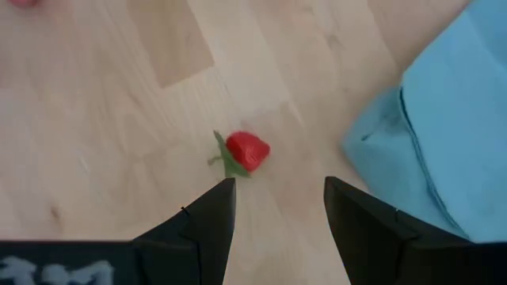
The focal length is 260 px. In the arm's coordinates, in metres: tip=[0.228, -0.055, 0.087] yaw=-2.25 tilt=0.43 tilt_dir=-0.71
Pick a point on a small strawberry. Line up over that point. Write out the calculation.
Small strawberry: pixel (245, 150)
Where the gripper would land: (265, 175)
Error right in the image ≈ -0.015 m
Error up in the image ≈ 0.019 m
Image right, in the arm's axes = (cos(yaw), sin(yaw)) = (cos(-2.25), sin(-2.25)) = (-0.628, -0.778)
Image up, in the arm's axes = (-sin(yaw), cos(yaw)) = (0.778, -0.628)
Move = error right × image right + error up × image up = -0.015 × (-0.628, -0.778) + 0.019 × (0.778, -0.628) = (0.024, 0.000) m
New position = tip + move = (0.228, -0.055) + (0.024, 0.000) = (0.252, -0.055) m
Distance to move = √(0.024² + 0.000²) = 0.024 m
Lined up already (within 0.02 m)? 0.024 ≥ 0.02, so no
